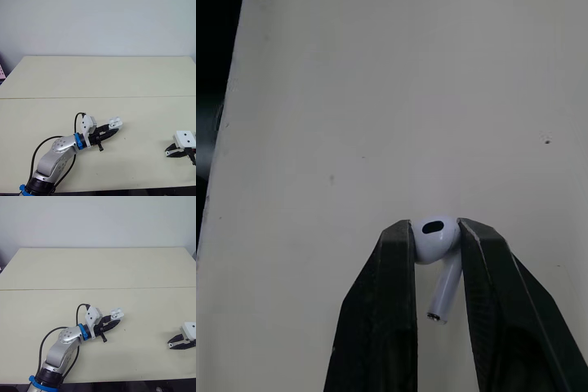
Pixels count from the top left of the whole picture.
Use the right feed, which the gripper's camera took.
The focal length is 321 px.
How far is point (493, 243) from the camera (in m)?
0.077
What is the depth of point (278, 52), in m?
0.150
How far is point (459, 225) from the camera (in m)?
0.096
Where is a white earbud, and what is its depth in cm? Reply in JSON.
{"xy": [434, 248], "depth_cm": 9.0}
